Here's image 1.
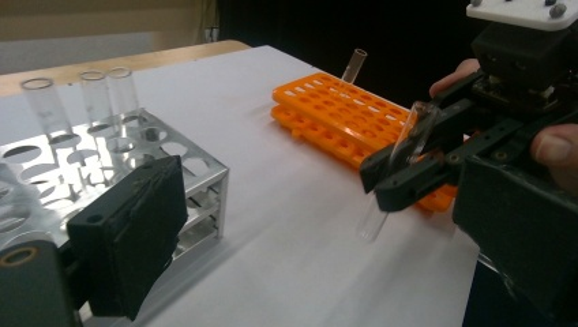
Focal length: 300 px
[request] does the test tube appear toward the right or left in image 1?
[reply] left
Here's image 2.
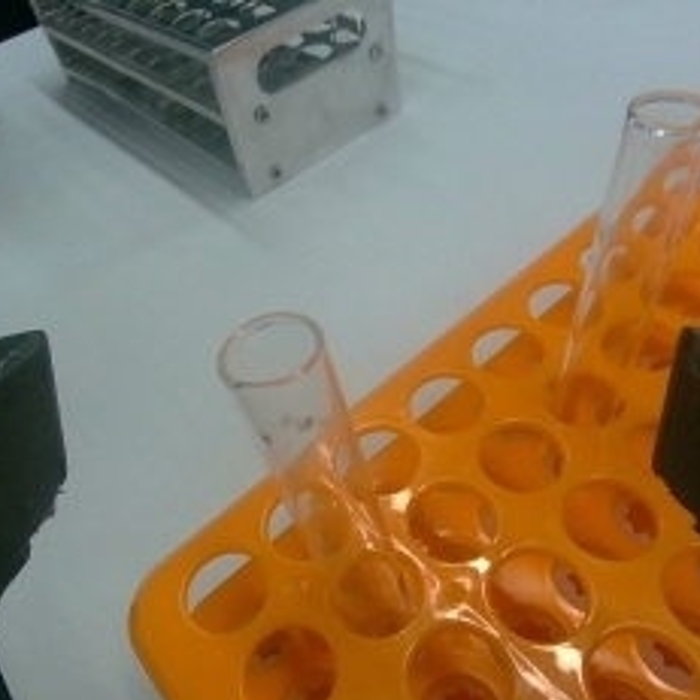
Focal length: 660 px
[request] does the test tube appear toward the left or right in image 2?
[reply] right
